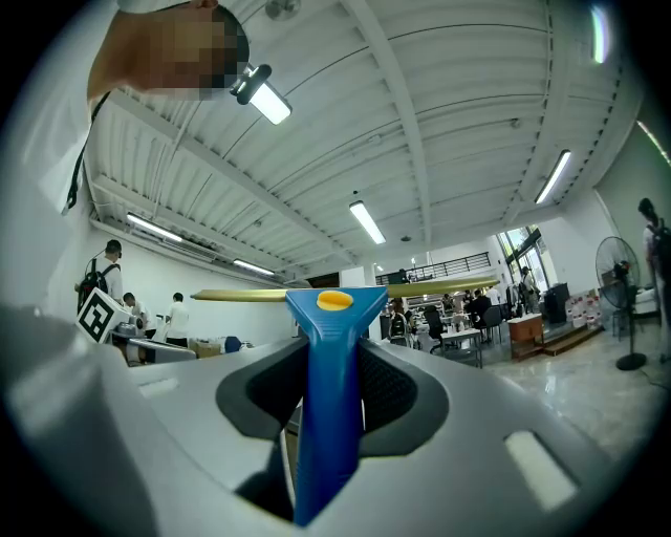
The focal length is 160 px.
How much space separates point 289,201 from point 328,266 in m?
2.582

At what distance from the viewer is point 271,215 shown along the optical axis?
100.11 inches

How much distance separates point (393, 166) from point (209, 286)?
5.223m

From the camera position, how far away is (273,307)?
5634mm

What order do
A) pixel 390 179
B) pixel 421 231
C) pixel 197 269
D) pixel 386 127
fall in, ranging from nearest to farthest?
1. pixel 386 127
2. pixel 390 179
3. pixel 421 231
4. pixel 197 269

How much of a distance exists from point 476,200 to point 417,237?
148.2 cm

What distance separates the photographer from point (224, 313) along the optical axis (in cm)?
407.3

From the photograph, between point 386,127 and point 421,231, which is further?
point 421,231

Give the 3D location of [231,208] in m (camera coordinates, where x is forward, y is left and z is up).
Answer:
(2.257, 1.737, 0.916)

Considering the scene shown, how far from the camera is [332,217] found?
268.9 cm

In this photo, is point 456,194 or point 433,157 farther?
point 456,194

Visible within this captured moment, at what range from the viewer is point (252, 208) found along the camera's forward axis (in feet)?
7.621

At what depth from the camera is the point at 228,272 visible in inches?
162.84

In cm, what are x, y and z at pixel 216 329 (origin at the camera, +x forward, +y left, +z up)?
(372.3, 344.7, -189.7)

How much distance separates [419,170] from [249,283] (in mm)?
5497

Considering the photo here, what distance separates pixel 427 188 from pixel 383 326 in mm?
3169

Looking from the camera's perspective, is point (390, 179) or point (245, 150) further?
point (390, 179)

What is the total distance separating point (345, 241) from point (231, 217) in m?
2.349

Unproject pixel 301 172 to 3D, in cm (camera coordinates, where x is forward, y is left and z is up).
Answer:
(179.2, 43.8, 113.5)

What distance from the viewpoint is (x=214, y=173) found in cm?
144.2

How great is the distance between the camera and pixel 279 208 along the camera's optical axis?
219.2 cm

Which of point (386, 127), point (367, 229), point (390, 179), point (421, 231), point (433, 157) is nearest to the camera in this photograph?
point (386, 127)

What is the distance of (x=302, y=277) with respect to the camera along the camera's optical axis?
493.4cm
